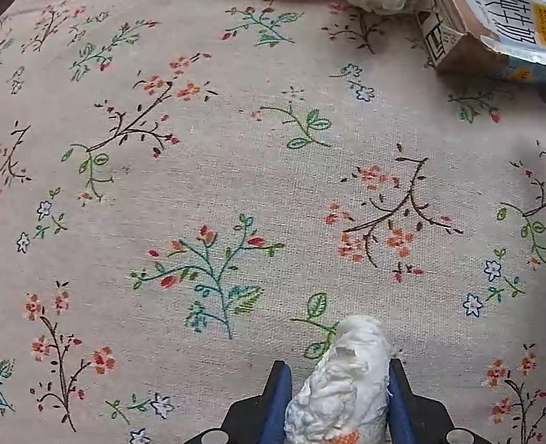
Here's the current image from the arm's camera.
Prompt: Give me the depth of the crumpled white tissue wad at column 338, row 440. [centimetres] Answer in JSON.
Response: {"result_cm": 8.7}

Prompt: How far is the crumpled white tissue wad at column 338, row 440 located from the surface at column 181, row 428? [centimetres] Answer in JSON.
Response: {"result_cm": 6.1}

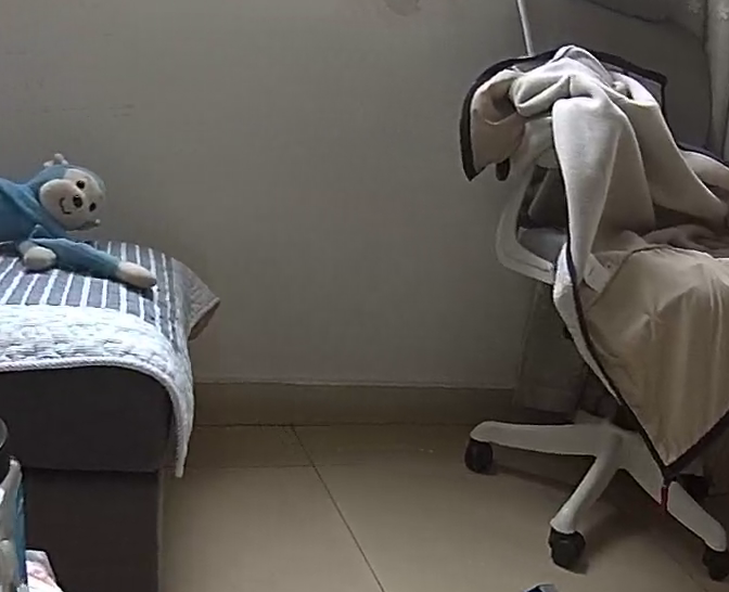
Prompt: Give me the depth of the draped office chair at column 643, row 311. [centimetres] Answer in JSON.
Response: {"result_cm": 85.1}

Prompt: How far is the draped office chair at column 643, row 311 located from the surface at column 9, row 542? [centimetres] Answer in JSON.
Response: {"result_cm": 79.4}

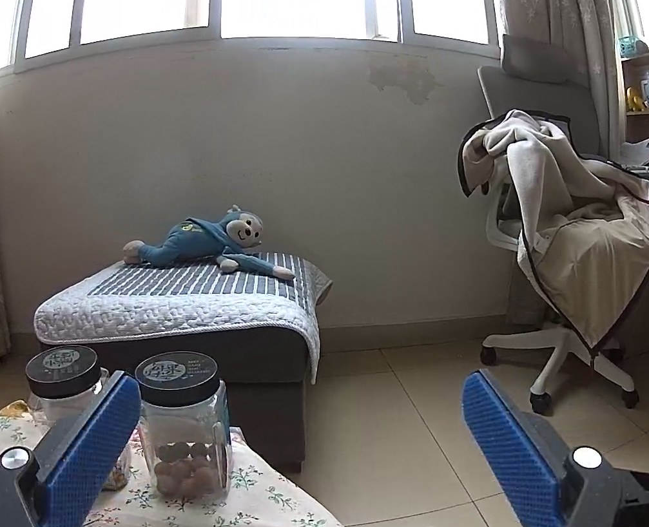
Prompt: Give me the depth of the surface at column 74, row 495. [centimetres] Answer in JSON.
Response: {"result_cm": 6.7}

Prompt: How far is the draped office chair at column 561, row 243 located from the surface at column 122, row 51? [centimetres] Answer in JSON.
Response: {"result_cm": 139.5}

